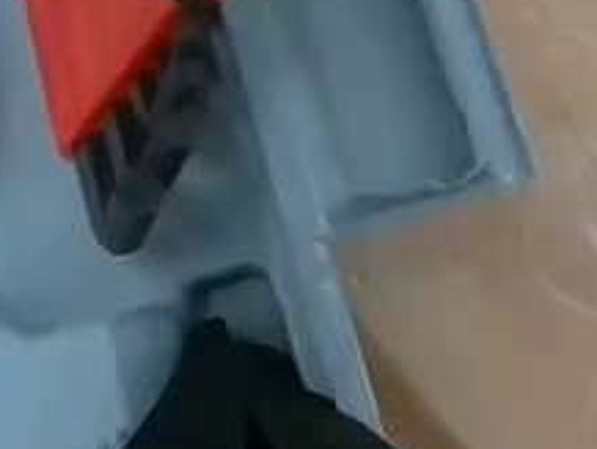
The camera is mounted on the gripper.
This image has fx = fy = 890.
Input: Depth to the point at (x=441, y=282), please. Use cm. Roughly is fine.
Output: 10 cm
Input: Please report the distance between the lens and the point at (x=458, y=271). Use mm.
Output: 104 mm
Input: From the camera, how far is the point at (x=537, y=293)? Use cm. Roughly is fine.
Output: 10 cm
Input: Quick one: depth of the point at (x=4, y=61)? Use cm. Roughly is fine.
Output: 12 cm
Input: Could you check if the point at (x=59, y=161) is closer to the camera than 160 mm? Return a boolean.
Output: true
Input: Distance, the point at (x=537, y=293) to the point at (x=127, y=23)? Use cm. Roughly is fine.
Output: 5 cm
